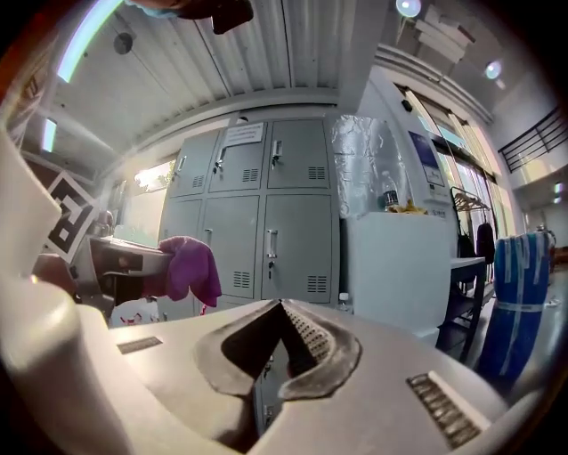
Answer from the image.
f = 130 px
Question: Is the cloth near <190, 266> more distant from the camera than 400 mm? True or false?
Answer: False

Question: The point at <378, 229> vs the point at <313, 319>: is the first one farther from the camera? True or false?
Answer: True

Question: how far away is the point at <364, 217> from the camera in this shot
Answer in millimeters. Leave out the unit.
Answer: 419

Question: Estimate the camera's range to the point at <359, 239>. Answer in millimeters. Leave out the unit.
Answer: 409

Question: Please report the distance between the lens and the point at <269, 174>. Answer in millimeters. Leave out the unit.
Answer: 554

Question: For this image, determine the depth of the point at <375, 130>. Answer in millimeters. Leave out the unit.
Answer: 615

